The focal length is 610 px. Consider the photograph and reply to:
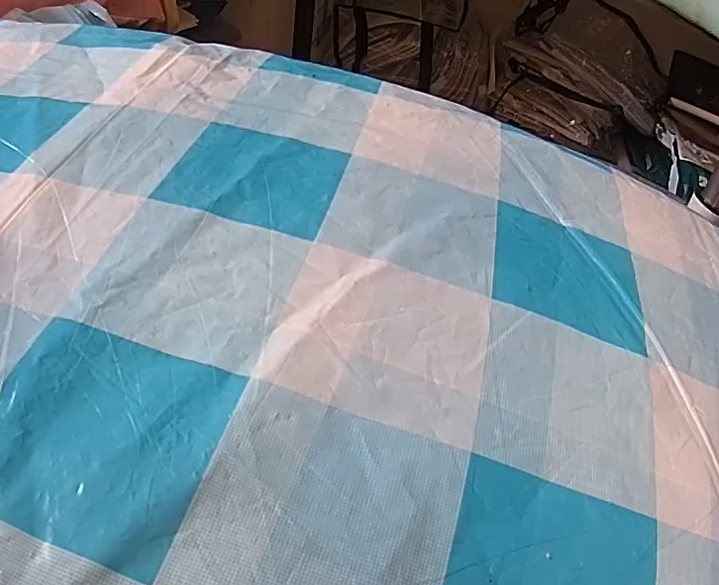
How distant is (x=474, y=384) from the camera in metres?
0.155

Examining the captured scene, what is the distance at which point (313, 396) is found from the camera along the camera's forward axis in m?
0.141

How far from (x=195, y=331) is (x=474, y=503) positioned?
0.260 ft

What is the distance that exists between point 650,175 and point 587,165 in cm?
104.6

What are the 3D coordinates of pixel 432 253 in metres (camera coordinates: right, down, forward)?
(0.023, -0.013, 0.190)

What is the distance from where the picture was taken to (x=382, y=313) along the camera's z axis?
0.545ft

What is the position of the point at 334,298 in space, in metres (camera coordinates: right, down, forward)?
(-0.007, 0.002, 0.167)

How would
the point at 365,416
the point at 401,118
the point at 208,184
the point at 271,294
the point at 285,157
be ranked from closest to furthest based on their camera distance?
the point at 365,416, the point at 271,294, the point at 208,184, the point at 285,157, the point at 401,118

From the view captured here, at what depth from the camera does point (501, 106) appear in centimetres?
115.3

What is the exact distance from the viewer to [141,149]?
207 mm

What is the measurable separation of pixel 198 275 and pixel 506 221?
110 mm

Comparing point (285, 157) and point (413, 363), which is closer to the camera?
point (413, 363)

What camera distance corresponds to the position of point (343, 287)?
0.171 m

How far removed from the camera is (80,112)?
222 mm

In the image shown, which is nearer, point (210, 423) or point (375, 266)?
point (210, 423)

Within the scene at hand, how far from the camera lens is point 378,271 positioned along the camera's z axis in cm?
17.9

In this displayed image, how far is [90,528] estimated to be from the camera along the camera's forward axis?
10.5cm

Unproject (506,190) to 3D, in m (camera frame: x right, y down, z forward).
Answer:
(0.057, -0.040, 0.228)

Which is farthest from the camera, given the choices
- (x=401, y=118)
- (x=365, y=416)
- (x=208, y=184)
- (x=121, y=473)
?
(x=401, y=118)

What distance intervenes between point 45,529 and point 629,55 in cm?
141.3

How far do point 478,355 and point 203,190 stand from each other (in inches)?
3.94

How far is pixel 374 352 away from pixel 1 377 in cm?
9.3
